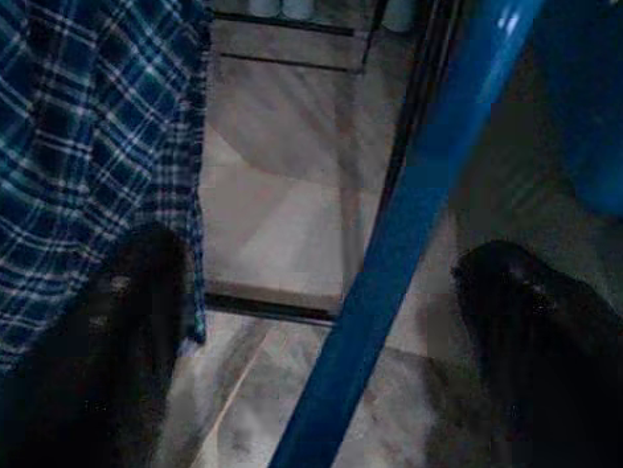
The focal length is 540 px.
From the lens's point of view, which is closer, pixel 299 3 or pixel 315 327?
pixel 315 327

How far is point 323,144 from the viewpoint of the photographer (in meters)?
0.998

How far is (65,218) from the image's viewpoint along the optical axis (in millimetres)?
198

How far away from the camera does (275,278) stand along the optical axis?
84.7cm

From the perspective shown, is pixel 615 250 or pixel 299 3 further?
pixel 299 3

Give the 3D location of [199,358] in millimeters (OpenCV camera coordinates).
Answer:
(-165, 183, 774)

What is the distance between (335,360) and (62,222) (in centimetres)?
14.8

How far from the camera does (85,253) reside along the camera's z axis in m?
0.235

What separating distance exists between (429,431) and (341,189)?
41.9 centimetres

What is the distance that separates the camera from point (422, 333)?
821 millimetres

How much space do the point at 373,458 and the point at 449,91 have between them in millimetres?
708

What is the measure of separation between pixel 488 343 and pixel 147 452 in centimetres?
5.8

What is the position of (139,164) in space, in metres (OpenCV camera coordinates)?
(-0.079, -0.032, 0.241)

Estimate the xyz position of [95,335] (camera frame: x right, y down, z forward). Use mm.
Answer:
(-26, 12, 64)

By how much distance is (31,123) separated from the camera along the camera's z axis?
0.557ft

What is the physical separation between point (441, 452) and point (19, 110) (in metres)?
0.711

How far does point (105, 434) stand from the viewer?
0.201 feet

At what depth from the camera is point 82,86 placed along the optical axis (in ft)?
0.600

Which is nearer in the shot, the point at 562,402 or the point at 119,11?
the point at 562,402

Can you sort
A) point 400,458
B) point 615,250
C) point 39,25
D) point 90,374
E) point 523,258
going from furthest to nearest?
point 400,458 > point 615,250 > point 39,25 > point 523,258 > point 90,374

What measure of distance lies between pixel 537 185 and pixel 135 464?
0.534m

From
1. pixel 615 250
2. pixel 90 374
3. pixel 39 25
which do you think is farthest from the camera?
pixel 615 250

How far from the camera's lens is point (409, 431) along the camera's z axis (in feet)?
2.442
